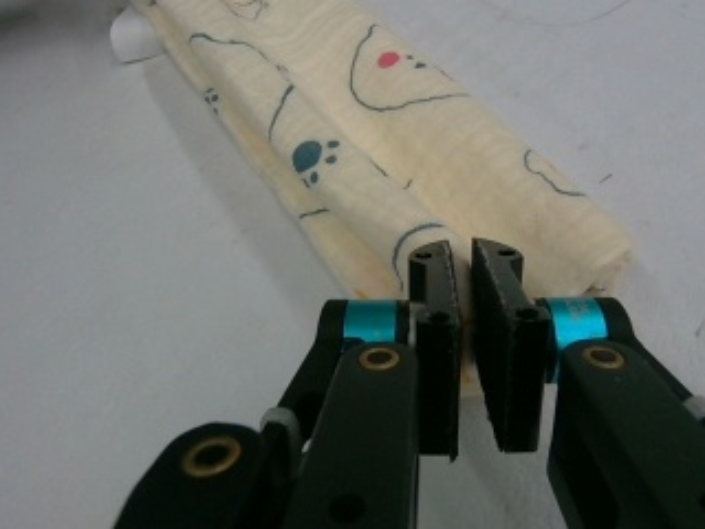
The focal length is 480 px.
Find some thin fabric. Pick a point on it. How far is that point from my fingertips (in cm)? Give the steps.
Where the fingertips would meet: at (449, 292), depth: about 11.2 cm
Thin fabric: at (371, 126), depth: about 17.2 cm
Forward = object depth - fingertip depth = 17.2 - 11.2 = 6.0 cm
Right of the fingertips: about -2.3 cm
Down from the fingertips: about -5.6 cm
Total distance = sqrt(forward^2 + right^2 + down^2) = sqrt(6.0^2 + (-2.3)^2 + (-5.6)^2) = 8.5 cm
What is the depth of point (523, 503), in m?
0.104
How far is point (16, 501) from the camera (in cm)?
13.2
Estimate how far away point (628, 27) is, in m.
0.178
